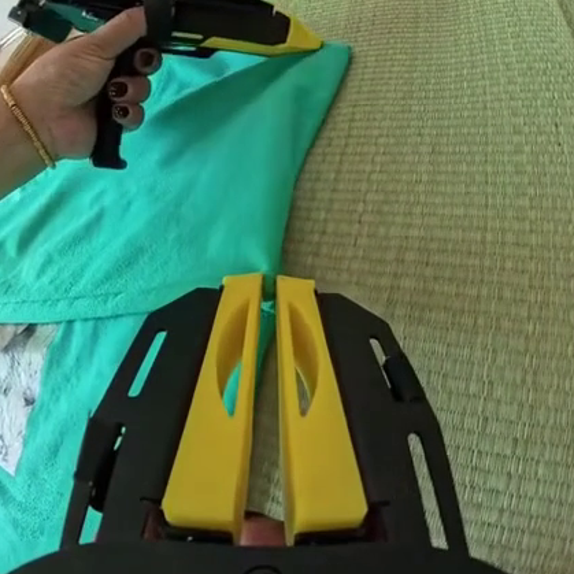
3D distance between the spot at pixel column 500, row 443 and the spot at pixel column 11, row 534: 361 millimetres
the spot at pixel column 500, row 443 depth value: 162 millimetres
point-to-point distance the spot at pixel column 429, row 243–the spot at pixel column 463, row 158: 69 millimetres
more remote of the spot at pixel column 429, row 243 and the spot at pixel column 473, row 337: the spot at pixel column 429, row 243
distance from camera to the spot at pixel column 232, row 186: 282 millimetres
